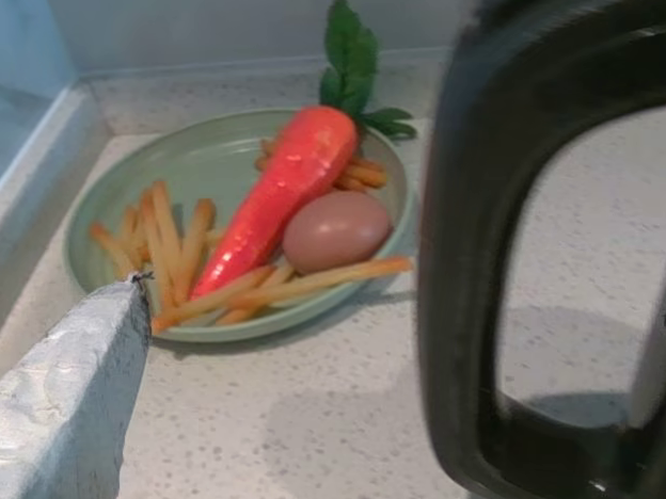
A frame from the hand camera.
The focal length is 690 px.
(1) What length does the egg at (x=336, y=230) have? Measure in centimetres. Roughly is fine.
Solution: 6 centimetres or so.
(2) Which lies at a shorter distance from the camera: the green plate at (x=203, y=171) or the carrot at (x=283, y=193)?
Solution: That would be the carrot.
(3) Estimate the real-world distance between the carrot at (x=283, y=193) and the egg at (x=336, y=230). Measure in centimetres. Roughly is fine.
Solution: Just about 5 centimetres.
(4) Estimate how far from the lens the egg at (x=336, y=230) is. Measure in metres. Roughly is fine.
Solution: I'd estimate 0.35 metres.
